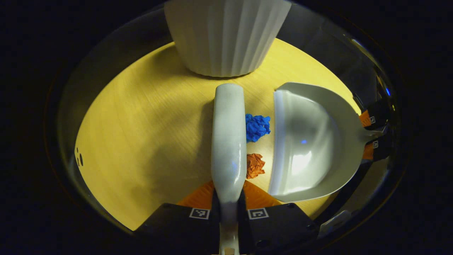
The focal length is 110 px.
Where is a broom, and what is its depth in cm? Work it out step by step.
Position in the image: (228, 137)
Opposite edges: (210, 168), (246, 169)
Apparent size = sqrt((246 - 210)**2 + (169 - 168)**2) = 36 px
Actual size ~ 3.4 cm
Depth = focal length * actual size / apparent size = 110 * 3.4 / 36 = 10.4 cm
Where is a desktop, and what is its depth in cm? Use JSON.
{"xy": [148, 134], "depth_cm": 14.7}
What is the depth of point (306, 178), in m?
0.145
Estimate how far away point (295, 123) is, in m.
0.163
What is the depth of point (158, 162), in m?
0.141
